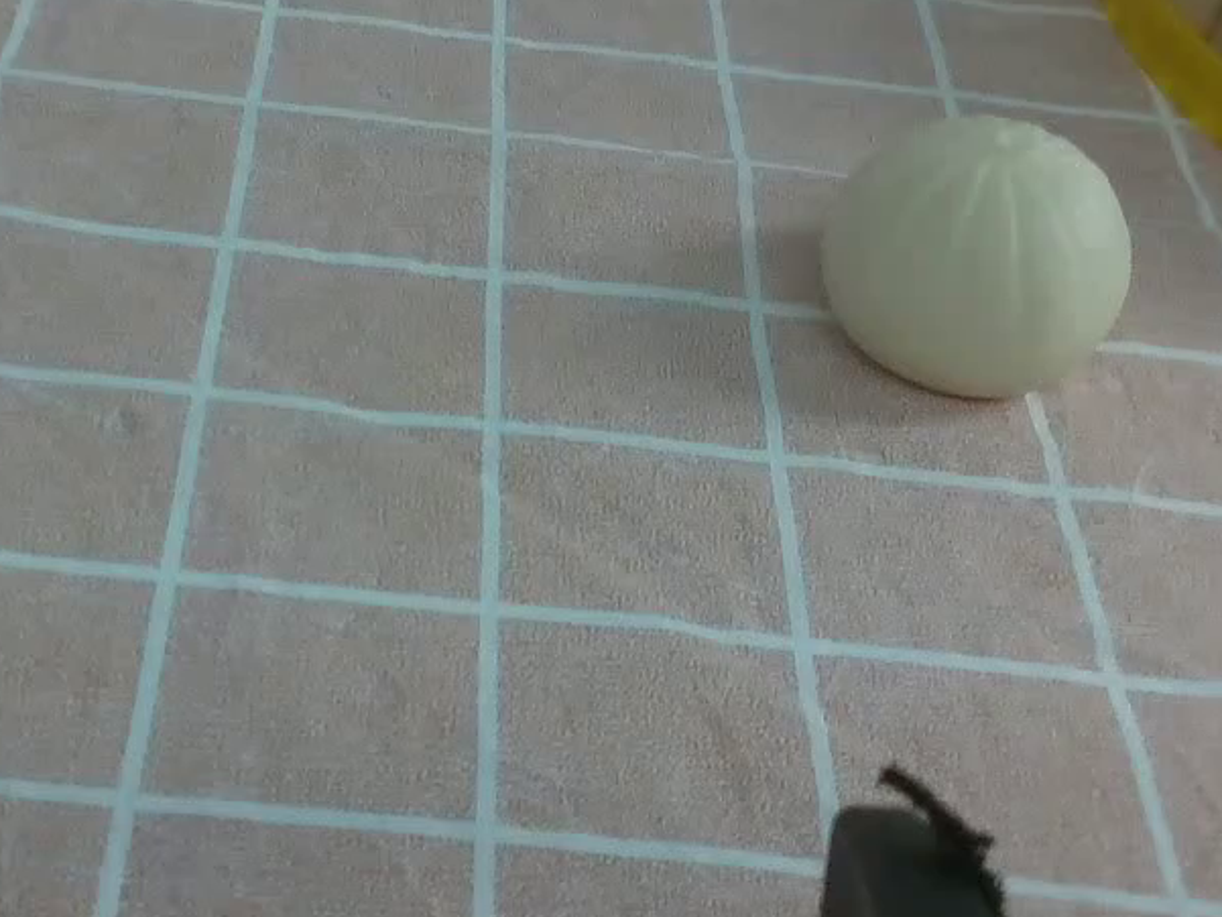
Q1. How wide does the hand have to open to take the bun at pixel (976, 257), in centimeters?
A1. Just about 5.1 centimeters.

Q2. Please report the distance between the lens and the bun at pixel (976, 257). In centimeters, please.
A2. I'd estimate 30.4 centimeters.

